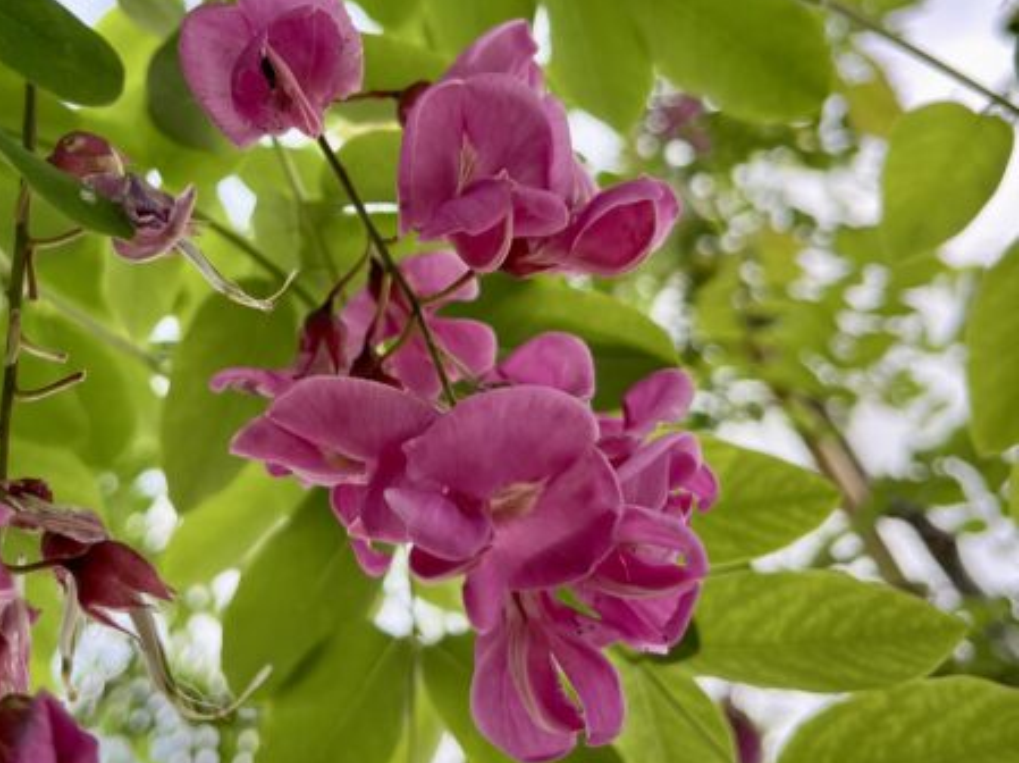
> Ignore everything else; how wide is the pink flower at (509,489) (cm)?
2.3 centimeters
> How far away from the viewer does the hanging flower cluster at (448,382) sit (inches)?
12.1 inches
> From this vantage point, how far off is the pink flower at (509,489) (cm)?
28.8 centimeters
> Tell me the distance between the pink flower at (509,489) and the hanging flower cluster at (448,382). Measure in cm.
2.3 centimeters
